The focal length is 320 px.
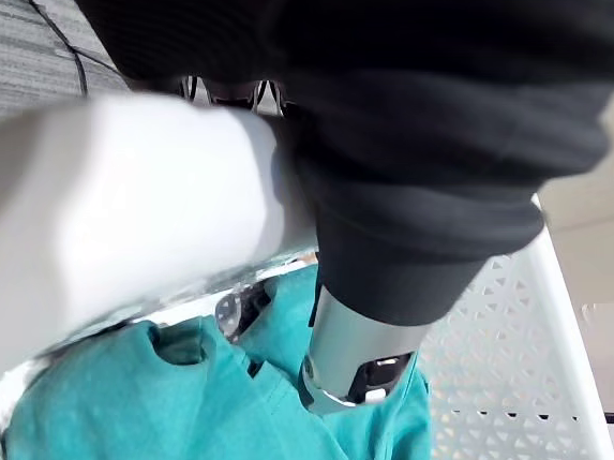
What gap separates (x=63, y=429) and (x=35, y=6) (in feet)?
2.30

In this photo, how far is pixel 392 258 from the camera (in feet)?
0.20

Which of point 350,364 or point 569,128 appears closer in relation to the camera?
point 569,128

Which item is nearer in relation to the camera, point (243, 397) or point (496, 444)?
point (243, 397)

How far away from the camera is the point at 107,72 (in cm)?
57.7

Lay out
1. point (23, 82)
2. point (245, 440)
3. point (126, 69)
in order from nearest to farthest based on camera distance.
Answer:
point (126, 69), point (245, 440), point (23, 82)

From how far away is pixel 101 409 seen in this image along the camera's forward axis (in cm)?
10.3

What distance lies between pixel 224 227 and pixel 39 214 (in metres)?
0.03

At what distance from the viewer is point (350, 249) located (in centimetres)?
6.5

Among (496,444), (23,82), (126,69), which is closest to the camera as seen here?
(126,69)

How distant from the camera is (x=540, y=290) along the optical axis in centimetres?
18.0

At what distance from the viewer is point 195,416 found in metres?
0.12

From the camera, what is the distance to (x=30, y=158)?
0.156 feet

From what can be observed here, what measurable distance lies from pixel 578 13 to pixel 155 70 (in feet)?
0.25

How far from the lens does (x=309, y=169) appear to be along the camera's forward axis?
0.07m

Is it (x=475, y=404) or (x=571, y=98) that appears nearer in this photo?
(x=571, y=98)

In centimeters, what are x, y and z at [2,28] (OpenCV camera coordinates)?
(-45.9, -30.3, 48.2)

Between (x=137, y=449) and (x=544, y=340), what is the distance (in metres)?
0.20

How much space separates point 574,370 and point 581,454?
0.144 feet

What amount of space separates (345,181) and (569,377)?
19.6 centimetres

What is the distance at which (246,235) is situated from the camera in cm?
6.4

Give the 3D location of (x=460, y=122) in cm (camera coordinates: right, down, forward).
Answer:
(2.0, -1.4, 4.2)

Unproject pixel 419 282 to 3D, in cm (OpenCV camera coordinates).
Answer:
(2.2, 1.0, 6.4)
